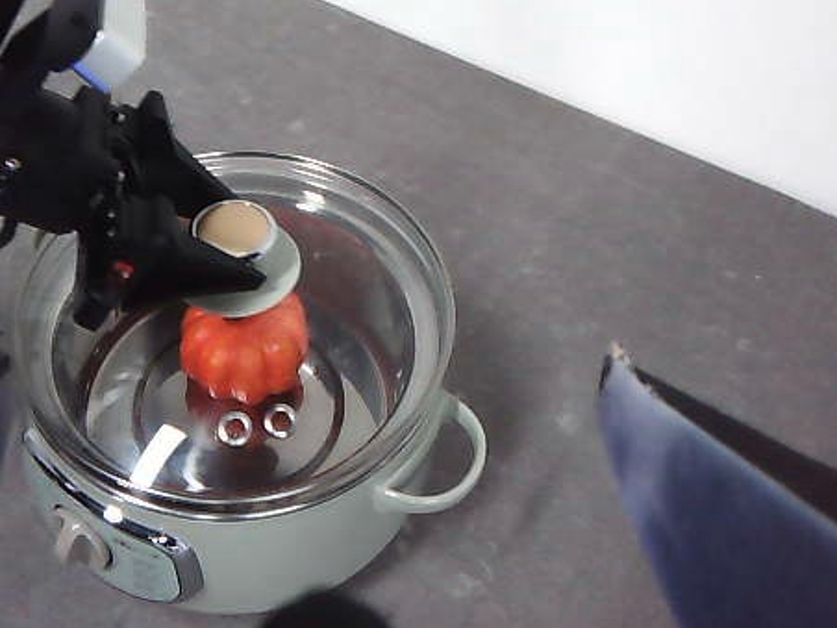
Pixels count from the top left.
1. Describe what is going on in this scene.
A black robot gripper is holding the knob of a glass lid on a pale green electric cooker with a dial and a looped side handle. A ribbed, orange-red object like a pumpkin or tomato shows just below the knob. The cooker stands on a grey surface, with a white area behind it and a blue and black gripper finger at the lower right.
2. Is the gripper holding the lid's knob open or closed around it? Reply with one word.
Closed
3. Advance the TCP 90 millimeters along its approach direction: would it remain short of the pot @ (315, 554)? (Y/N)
Y
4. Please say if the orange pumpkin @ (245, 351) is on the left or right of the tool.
left
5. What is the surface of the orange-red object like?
It is shiny with rounded, vertical ribs.
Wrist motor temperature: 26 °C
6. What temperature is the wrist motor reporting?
26 °C
